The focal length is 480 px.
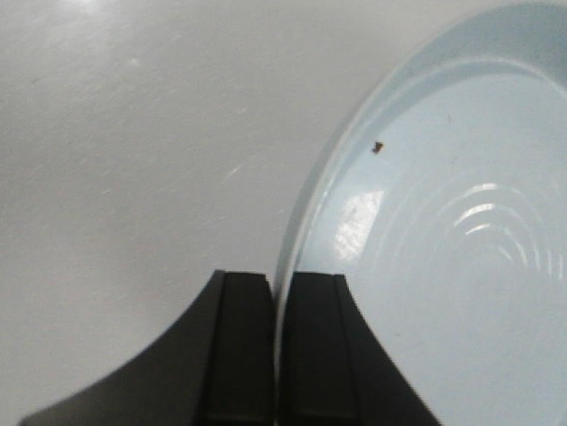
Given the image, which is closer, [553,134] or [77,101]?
[553,134]

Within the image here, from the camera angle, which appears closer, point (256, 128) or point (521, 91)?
point (521, 91)

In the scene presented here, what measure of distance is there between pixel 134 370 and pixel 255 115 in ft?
0.58

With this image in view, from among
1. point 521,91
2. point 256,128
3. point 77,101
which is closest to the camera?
point 521,91

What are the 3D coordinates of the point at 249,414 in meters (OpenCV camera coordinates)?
(-0.005, 0.029, 0.072)

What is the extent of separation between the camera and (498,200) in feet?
0.51

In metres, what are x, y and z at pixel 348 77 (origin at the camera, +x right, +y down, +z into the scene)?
(0.034, -0.070, 0.252)

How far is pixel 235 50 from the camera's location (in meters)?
0.24

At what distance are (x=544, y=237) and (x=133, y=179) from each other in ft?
0.55

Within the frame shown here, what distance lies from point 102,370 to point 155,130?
0.11 m

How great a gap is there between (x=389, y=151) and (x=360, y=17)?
0.14 m

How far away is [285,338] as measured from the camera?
96mm

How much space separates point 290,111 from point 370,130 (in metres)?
0.11

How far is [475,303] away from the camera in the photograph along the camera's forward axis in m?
0.16

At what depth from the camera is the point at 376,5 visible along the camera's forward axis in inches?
10.09

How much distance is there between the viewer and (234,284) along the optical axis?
4.34 inches

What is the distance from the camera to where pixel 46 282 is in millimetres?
213

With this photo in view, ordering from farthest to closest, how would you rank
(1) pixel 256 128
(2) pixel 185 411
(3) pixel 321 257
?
(1) pixel 256 128 > (3) pixel 321 257 > (2) pixel 185 411

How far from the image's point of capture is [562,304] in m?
0.17

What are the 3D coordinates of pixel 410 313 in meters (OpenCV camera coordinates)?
(0.038, 0.030, 0.148)

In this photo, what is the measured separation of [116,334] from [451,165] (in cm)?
16.0

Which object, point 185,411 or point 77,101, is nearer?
point 185,411

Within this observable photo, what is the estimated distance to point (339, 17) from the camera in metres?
0.25
